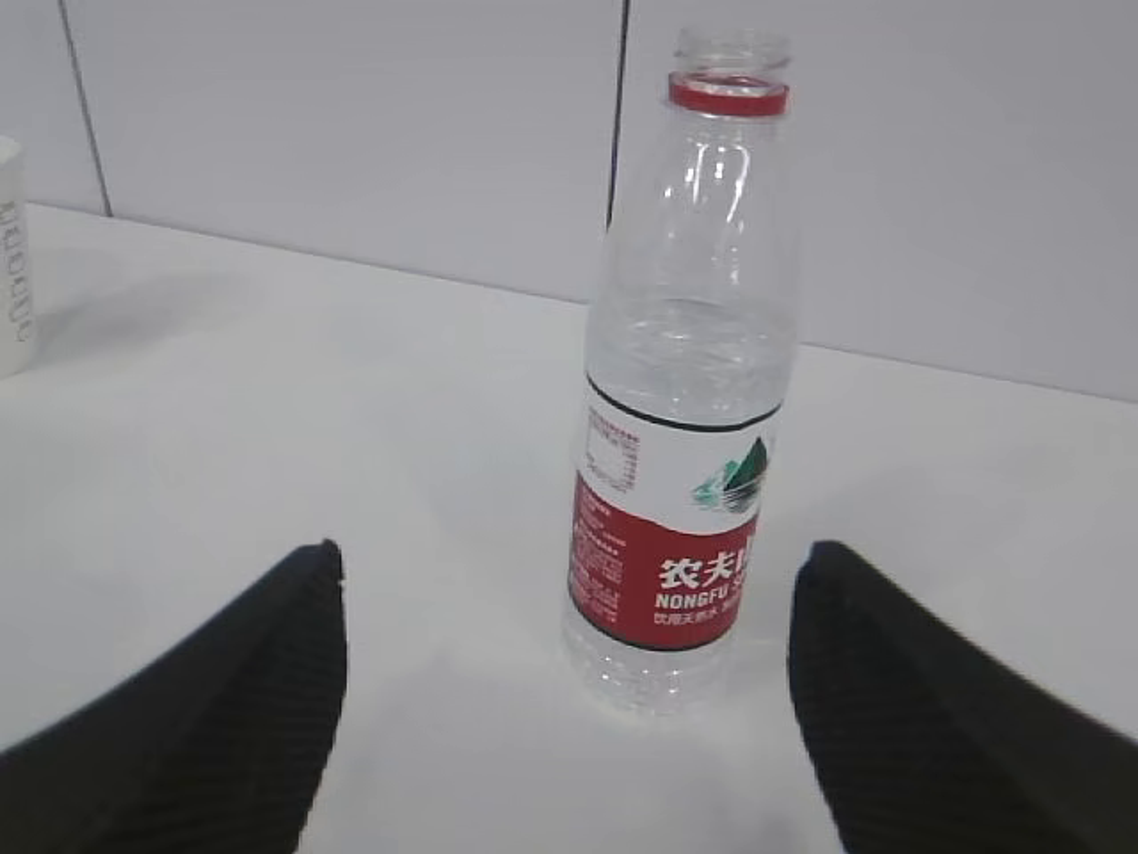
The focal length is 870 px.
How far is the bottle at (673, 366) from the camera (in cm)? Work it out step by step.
True span ≈ 5.9 cm
Opposite edges: (588, 349), (785, 389)
Apparent span = sqrt((785 - 588)^2 + (389 - 349)^2) = 201 px
Depth = focal length * true span / apparent span = 870 * 5.9 / 201 = 25.5 cm
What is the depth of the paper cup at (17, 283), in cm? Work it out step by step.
True span ≈ 12.2 cm
Opposite edges: (17, 145), (17, 370)
Apparent span = 370 - 145 = 225 px
Depth = focal length * true span / apparent span = 870 * 12.2 / 225 = 47.2 cm
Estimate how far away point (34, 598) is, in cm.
34.3
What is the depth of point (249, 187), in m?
0.64
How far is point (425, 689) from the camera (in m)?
0.32
